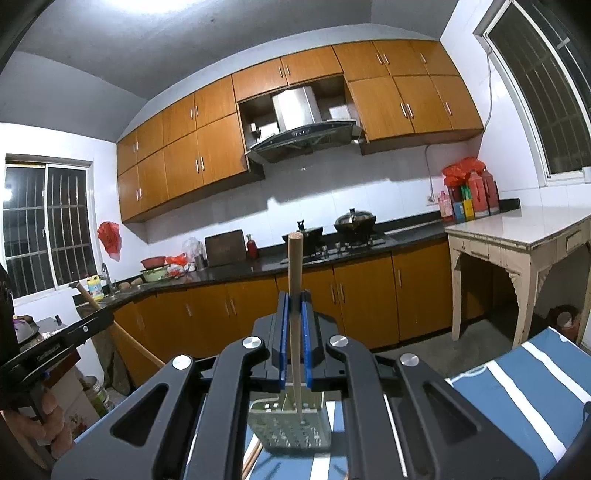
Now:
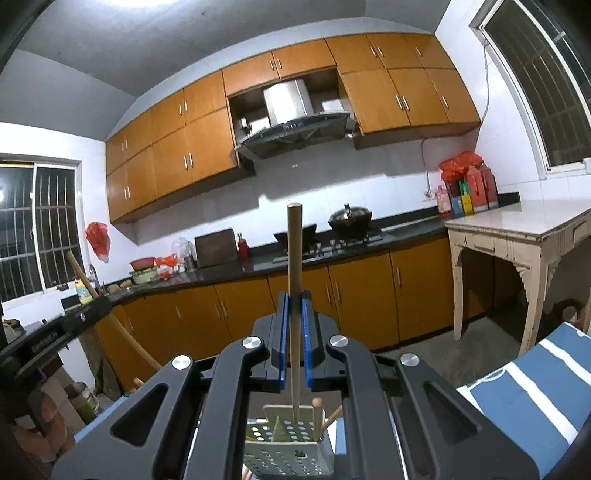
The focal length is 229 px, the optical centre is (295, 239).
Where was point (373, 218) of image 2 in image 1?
[377, 222]
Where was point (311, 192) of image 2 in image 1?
[318, 196]
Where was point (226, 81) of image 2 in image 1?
[236, 86]
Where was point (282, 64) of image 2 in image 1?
[290, 71]
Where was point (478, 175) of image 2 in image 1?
[479, 181]
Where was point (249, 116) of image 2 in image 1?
[258, 121]
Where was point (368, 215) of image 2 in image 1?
[372, 219]
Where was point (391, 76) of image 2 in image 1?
[396, 84]
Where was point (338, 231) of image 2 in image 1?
[343, 234]
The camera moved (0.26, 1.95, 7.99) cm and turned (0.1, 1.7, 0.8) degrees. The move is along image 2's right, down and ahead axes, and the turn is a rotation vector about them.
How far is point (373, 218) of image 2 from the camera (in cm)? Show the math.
Same point in image 1: (377, 222)
Lens distortion: small
With the camera's turn undone = (377, 222) rotated by (-0.1, -1.7, -0.8) degrees = (369, 221)
Disparity in x = 369 − 373 = -4 px, too small to triangulate
Estimated depth ≈ 181.2 cm
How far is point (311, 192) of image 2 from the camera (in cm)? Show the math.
Same point in image 1: (318, 196)
Lens distortion: small
With the camera's turn undone = (318, 196) rotated by (-0.1, -1.7, -0.8) degrees = (311, 196)
Disparity in y = 196 − 192 = 4 px, too small to triangulate
Estimated depth ≈ 188.1 cm
